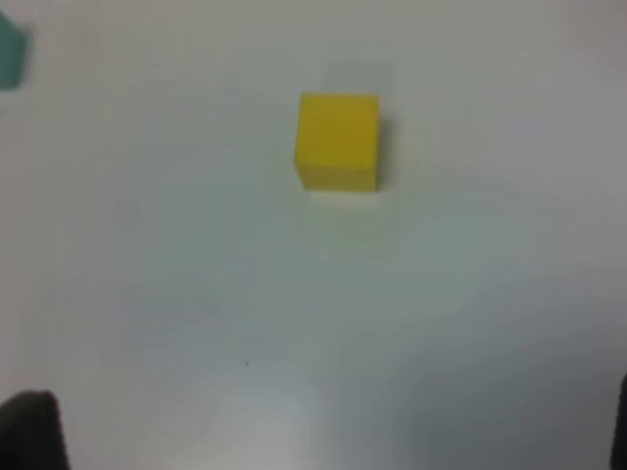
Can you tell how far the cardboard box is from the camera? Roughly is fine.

This photo doesn't show any cardboard box.

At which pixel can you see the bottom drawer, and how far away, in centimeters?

The camera can't see the bottom drawer from here.

